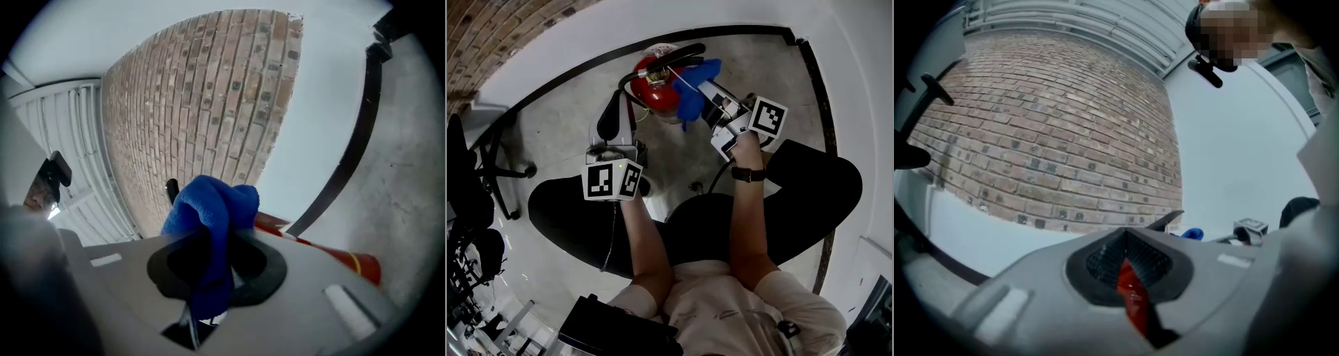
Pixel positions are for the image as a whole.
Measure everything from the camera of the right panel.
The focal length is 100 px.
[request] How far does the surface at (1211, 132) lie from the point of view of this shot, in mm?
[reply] approximately 669 mm
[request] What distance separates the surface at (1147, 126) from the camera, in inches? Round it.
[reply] approximately 30 in
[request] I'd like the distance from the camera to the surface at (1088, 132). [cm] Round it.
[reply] approximately 52 cm
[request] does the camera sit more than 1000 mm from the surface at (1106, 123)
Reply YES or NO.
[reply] NO
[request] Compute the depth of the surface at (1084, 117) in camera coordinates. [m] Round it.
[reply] approximately 0.53 m
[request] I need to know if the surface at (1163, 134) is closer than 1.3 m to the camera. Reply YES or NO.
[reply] YES
